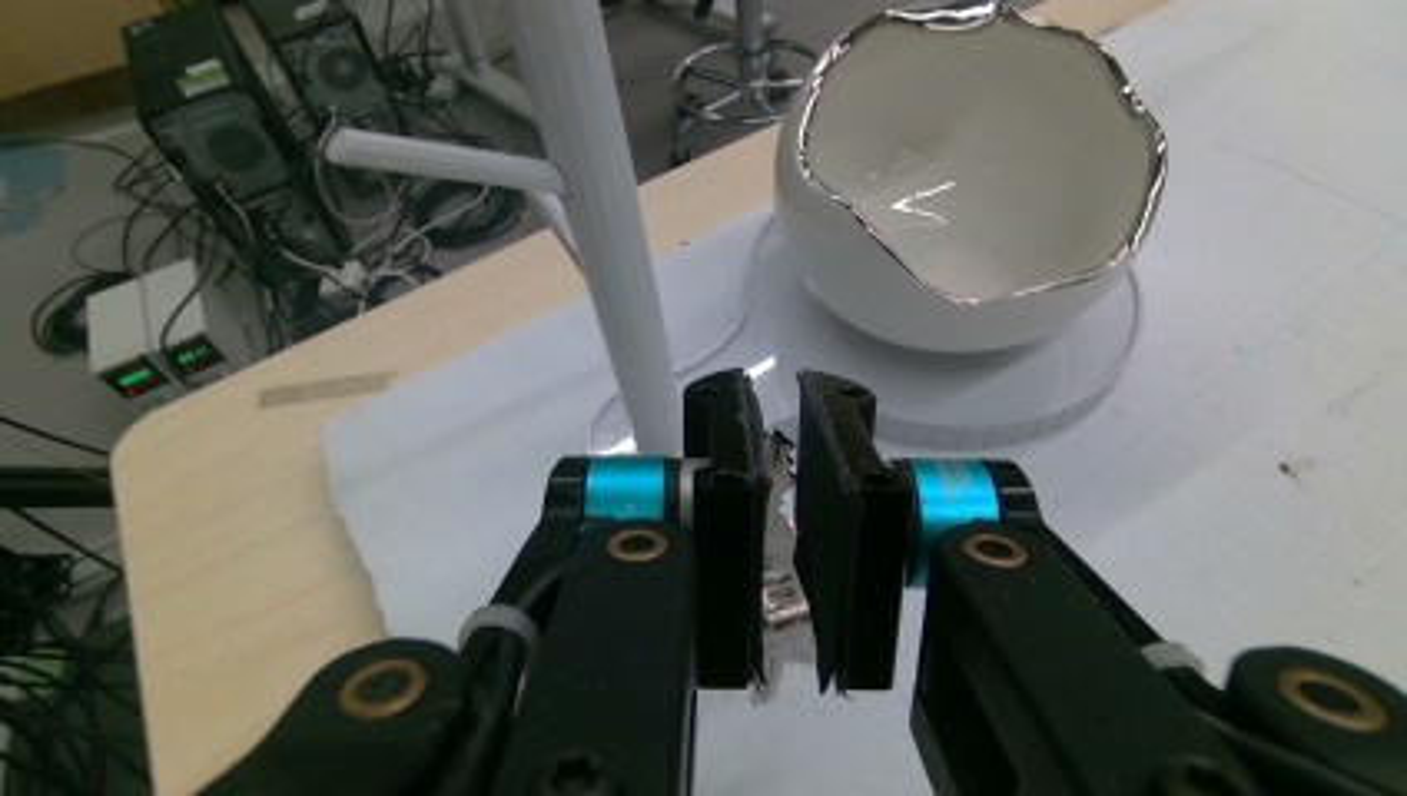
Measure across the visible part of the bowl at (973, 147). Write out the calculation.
True size ≈ 12.6 cm
Edge pixels: (791, 112), (1137, 247)
Apparent size = sqrt((1137 - 791)^2 + (247 - 112)^2) = 371 px
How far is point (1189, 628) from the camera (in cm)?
23.2
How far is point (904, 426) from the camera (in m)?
0.278
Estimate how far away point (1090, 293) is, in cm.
24.3
